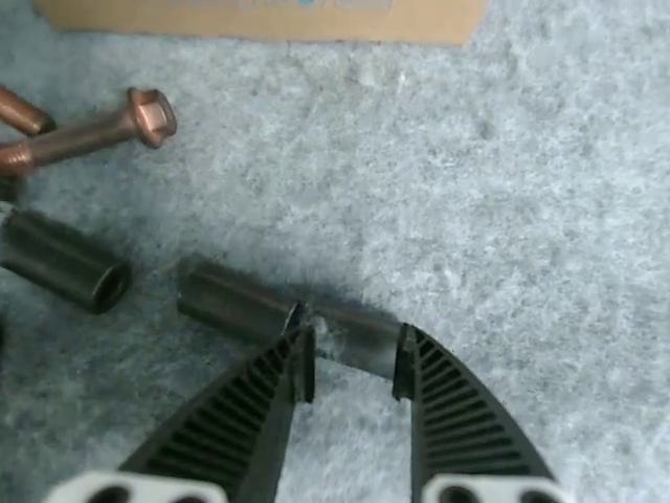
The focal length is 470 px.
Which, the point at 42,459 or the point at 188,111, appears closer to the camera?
the point at 42,459

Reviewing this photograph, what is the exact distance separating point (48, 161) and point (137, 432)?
9.3 centimetres

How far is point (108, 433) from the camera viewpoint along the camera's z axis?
0.14 m

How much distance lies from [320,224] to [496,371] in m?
0.07

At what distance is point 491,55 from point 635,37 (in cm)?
6.0

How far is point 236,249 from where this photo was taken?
15.8cm

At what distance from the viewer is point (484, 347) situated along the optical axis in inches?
6.05

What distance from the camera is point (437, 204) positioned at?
165mm

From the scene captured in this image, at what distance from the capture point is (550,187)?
0.17 metres

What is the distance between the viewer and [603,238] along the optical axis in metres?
0.17

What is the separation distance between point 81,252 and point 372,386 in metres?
0.10

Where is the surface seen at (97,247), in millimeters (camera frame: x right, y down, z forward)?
(-76, -1, 145)

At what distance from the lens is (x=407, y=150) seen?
0.17 m

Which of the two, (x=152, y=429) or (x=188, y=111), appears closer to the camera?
(x=152, y=429)

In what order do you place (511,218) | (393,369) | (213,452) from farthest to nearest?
(511,218) > (393,369) > (213,452)

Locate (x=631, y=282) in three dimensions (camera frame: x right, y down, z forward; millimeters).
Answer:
(97, 10, 162)

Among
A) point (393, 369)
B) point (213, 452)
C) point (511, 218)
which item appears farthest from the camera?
point (511, 218)

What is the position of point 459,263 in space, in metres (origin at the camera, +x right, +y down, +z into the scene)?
(0.038, 0.004, 0.161)

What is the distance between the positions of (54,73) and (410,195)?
135mm

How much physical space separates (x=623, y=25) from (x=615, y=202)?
0.08 metres

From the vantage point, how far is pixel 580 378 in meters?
0.15

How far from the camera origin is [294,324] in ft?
0.46

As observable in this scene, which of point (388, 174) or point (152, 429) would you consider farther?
point (388, 174)
